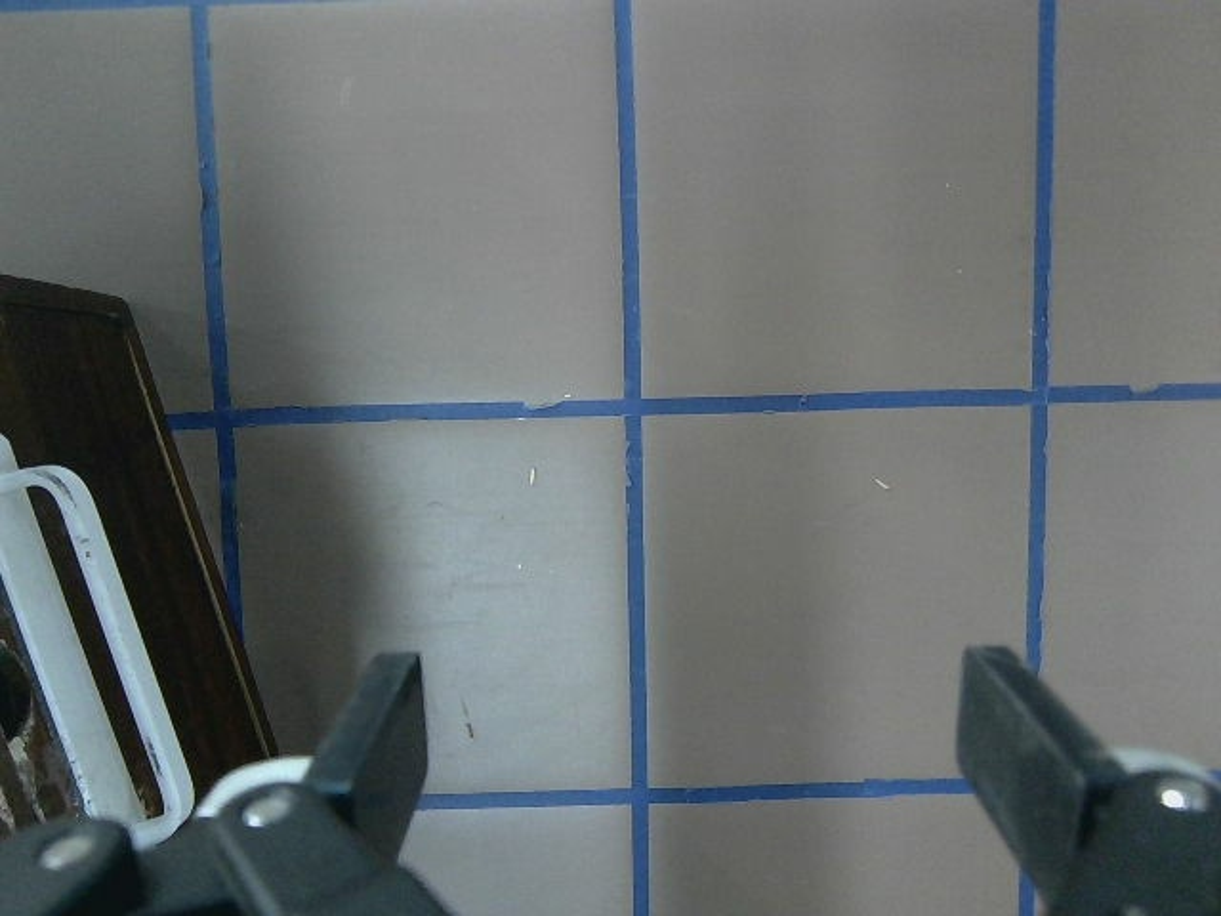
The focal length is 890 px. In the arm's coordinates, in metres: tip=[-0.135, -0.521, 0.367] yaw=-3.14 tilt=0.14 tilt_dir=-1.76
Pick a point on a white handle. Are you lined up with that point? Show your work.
White handle: pixel (31, 582)
Where the gripper would land: (644, 478)
Gap right in the picture ≈ -0.250 m
Gap up in the picture ≈ -0.024 m
Picture right, in the arm's axes = (cos(yaw), sin(yaw)) = (cos(-3.14), sin(-3.14)) = (-1.000, -0.002)
Picture up, in the arm's axes = (-sin(yaw), cos(yaw)) = (0.002, -1.000)
Move = gap right * picture right + gap up * picture up = -0.250 * (-1.000, -0.002) + (-0.024) * (0.002, -1.000) = (0.250, 0.025) m
New position = tip + move = (-0.135, -0.521) + (0.250, 0.025) = (0.115, -0.496) m
Distance to move = sqrt(0.250^2 + 0.025^2) = 0.251 m
Lined up (within 0.02 m)? 0.251 >= 0.02, so no
